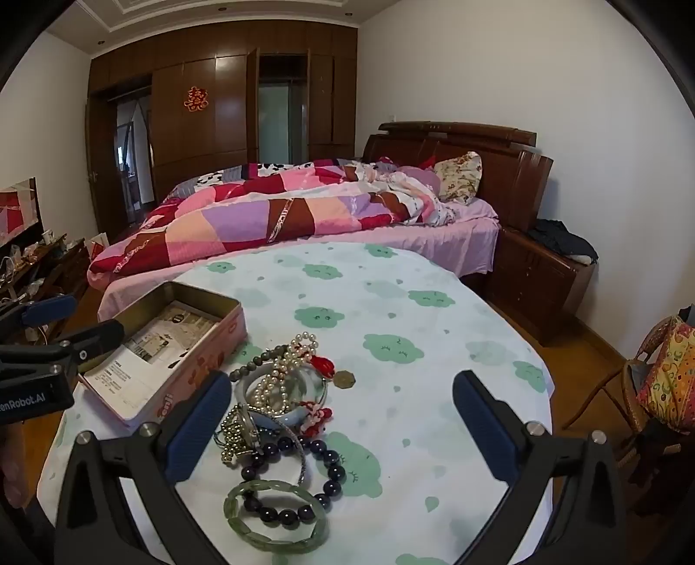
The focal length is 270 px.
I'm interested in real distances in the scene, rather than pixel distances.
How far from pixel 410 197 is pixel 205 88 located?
2.887 meters

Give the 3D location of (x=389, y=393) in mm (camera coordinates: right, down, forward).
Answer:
(49, 95, 246)

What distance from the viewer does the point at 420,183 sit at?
1320mm

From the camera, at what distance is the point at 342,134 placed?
10.110ft

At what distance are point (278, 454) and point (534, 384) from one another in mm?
272

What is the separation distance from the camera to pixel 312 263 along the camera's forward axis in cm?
47.1

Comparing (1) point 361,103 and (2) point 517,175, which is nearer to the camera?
(2) point 517,175

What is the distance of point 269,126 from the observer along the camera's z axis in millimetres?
3309

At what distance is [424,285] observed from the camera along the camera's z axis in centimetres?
40.9

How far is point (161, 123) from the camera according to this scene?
2.094m

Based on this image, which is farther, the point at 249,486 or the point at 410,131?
the point at 410,131

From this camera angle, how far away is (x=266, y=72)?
2612 millimetres

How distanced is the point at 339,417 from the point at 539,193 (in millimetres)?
1563

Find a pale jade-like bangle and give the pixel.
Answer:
(261, 387)

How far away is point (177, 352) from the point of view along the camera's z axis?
0.277 meters

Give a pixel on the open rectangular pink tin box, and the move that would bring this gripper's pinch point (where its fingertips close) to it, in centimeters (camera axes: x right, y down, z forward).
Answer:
[204, 352], offset (-13.7, 2.0, 11.1)

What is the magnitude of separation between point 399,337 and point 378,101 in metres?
3.222

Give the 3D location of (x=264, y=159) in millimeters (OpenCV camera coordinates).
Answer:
(-1127, -2068, 3521)

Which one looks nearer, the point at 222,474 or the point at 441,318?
the point at 222,474
